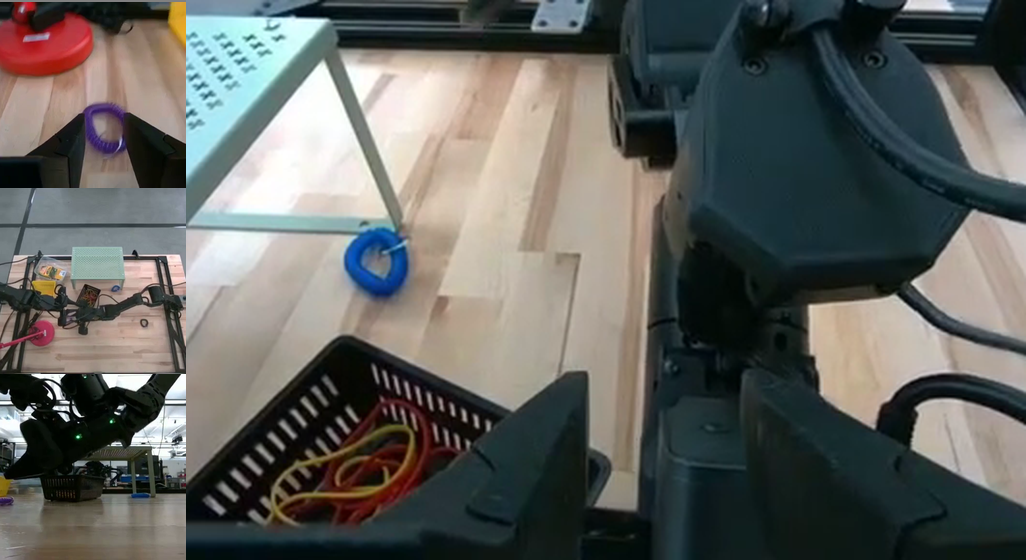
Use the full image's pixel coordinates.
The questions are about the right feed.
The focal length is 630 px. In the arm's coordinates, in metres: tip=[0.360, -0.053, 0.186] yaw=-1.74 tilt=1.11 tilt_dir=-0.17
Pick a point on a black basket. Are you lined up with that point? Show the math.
Black basket: at (356, 452)
Going straight down, the gripper lands at: (660, 498)
Error right in the image ~ -0.141 m
Error up in the image ~ 0.094 m
Image right, in the arm's axes = (cos(yaw), sin(yaw)) = (cos(-1.74), sin(-1.74)) = (-0.168, -0.986)
Image up, in the arm's axes = (-sin(yaw), cos(yaw)) = (0.986, -0.168)
Move = error right * image right + error up * image up = -0.141 * (-0.168, -0.986) + 0.094 * (0.986, -0.168) = (0.116, 0.123) m
Target = tip + move = (0.360, -0.053) + (0.116, 0.123) = (0.476, 0.070) m
Distance to move = sqrt(0.116**2 + 0.123**2) = 0.169 m
Lined up (within 0.02 m)? 0.169 >= 0.02, so no
